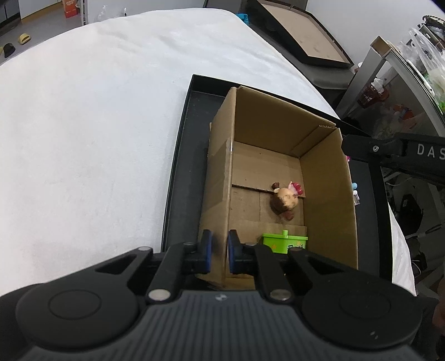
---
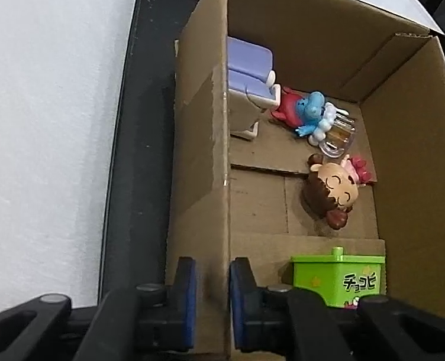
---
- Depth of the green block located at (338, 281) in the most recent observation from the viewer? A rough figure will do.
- Its depth is about 220 millimetres.
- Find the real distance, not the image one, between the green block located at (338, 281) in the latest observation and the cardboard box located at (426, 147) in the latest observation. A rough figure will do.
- It comes to 112 millimetres.
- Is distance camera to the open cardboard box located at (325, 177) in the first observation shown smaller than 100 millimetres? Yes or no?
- no
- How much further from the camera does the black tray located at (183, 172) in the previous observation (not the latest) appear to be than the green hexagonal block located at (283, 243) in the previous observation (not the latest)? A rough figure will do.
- 49 millimetres farther.
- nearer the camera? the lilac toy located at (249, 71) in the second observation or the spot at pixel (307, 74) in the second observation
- The lilac toy located at (249, 71) in the second observation sits closer.
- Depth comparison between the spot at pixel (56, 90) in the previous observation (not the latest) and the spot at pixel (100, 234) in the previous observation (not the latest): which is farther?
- I'd go with the spot at pixel (56, 90) in the previous observation (not the latest).
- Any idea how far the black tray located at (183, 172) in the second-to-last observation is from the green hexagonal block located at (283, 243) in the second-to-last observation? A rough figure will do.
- Around 151 millimetres.
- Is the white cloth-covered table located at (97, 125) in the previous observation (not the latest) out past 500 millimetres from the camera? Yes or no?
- no
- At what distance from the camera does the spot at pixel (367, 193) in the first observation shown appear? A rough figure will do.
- 357 millimetres or so.
